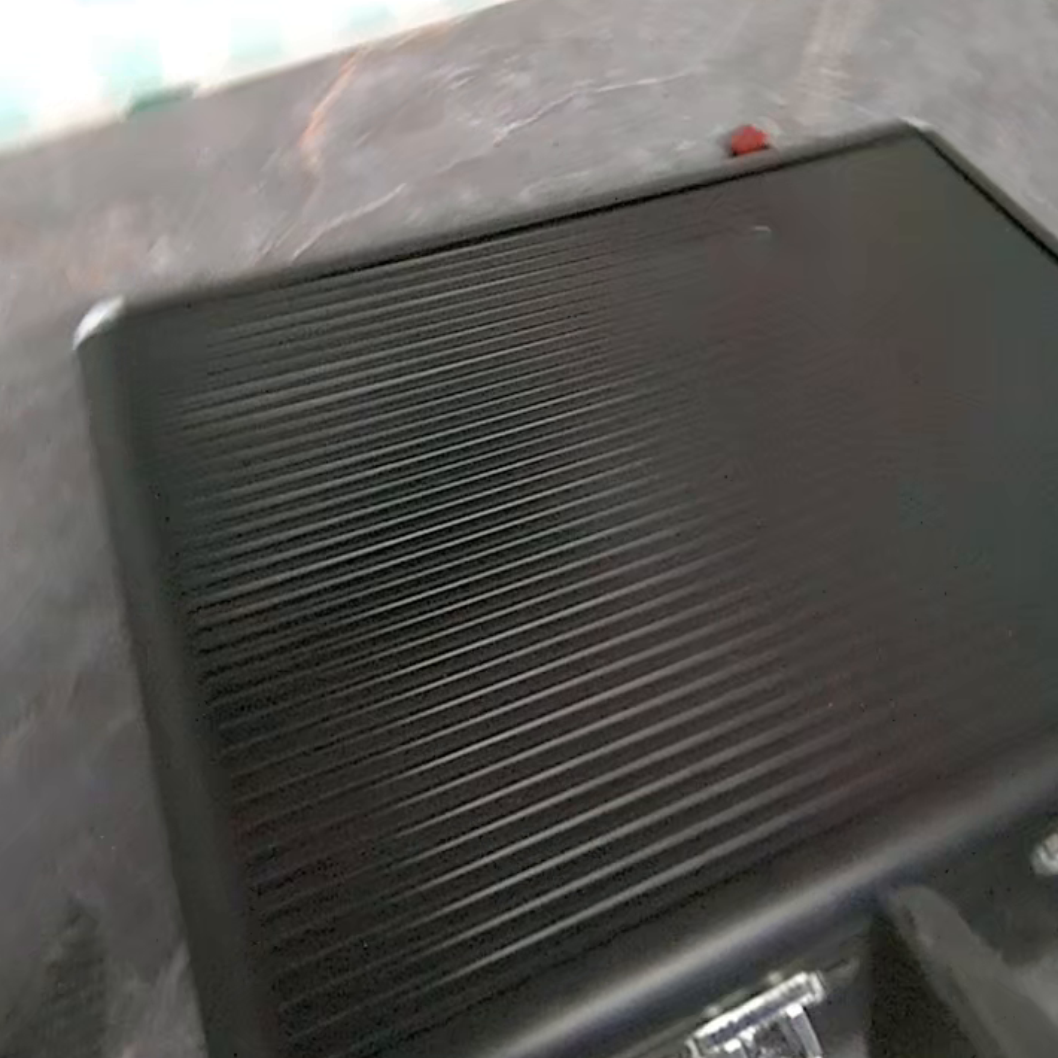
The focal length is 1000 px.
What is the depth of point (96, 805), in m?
0.264
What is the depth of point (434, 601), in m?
0.229
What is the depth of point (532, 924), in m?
0.189
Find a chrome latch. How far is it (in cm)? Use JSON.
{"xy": [732, 1033], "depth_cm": 20.8}
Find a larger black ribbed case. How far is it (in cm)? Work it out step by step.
Position in the image: (693, 543)
Opposite edges: (645, 191), (823, 961)
Size in the image = sqrt((823 - 645)^2 + (961 - 191)^2) = 790 px
Actual size ≈ 20.7 cm
Depth = focal length * actual size / size in the image = 1000 * 20.7 / 790 = 26.2 cm
